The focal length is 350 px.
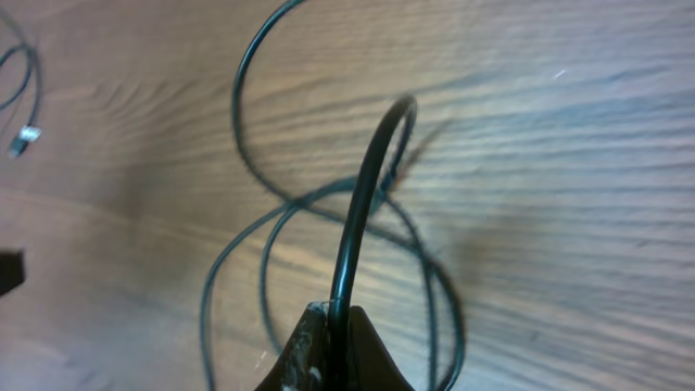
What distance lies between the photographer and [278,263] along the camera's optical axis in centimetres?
25.3

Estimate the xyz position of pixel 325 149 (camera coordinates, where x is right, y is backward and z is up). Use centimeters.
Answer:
(-1.3, -23.8, 3.0)

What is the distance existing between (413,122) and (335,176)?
0.061 meters

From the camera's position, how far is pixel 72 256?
0.365m

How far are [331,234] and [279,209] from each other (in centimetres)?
4.5

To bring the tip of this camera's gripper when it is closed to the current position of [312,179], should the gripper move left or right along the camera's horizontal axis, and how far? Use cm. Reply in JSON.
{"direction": "left", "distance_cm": 2.2}

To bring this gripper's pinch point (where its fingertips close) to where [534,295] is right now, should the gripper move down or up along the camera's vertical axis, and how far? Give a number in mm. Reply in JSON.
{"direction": "down", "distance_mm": 19}

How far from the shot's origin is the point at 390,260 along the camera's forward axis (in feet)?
0.715

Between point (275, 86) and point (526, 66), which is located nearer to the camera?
point (526, 66)

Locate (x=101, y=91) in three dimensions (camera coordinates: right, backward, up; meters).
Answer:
(-0.240, -0.346, 0.101)

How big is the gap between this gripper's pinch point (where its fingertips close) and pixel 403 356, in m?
0.140

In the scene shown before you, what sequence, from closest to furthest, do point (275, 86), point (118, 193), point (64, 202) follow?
point (275, 86) < point (118, 193) < point (64, 202)

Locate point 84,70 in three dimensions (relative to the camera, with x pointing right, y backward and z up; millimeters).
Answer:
(-268, -359, 127)

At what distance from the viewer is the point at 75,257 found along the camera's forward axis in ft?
1.187

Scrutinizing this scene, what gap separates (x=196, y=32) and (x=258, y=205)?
15.9 centimetres

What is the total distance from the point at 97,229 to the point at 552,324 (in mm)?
390

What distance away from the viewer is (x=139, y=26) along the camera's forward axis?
32.2 centimetres

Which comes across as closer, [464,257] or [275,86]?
[464,257]

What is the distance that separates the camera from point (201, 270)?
0.285 m

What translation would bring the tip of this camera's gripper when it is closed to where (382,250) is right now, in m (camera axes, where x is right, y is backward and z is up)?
(0.024, -0.125, 0.000)

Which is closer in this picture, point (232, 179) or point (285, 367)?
point (285, 367)

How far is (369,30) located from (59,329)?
43.4 cm

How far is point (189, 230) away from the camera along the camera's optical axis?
0.292m

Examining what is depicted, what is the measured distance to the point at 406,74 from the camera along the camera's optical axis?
0.215m

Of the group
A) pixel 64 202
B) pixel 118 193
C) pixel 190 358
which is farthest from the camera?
pixel 64 202

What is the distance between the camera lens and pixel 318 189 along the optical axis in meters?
0.240

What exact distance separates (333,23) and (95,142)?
27.5 cm
